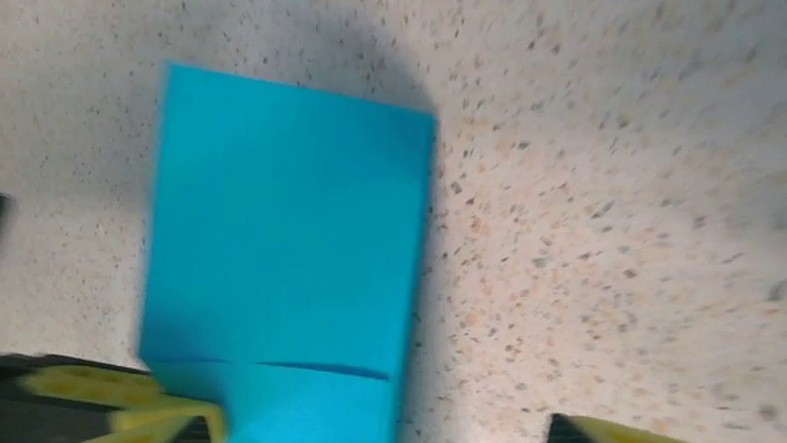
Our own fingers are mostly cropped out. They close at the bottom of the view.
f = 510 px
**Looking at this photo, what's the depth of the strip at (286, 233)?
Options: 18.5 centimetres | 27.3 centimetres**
18.5 centimetres

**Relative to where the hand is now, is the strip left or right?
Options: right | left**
left

